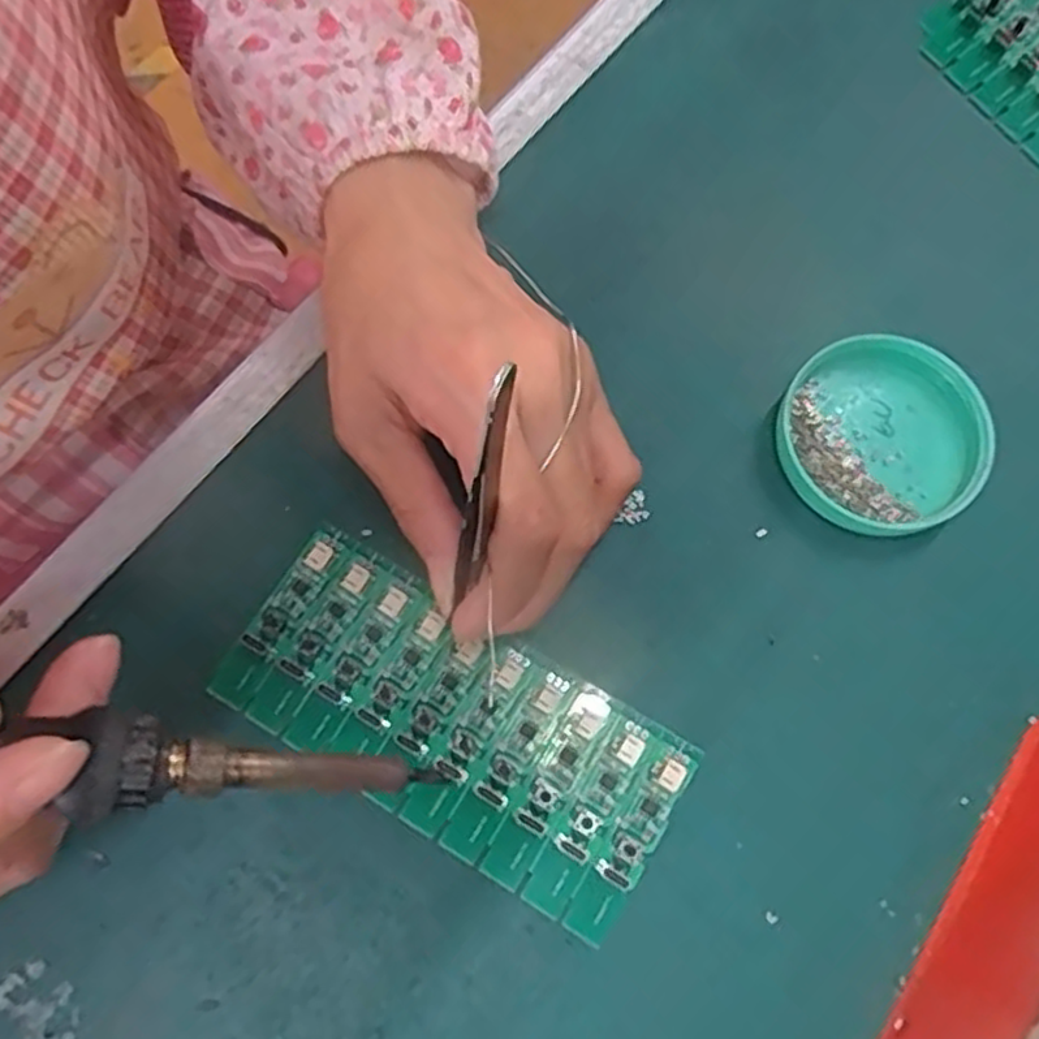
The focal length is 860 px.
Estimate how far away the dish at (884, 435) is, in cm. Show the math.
Edge pixels: (773, 435), (996, 437)
Physical size ≈ 7.3 cm
Size in the image = sqrt((996 - 773)^2 + (437 - 435)^2) = 223 px
Distance from the camera = focal length * physical size / size in the image = 860 * 7.3 / 223 = 28.2 cm
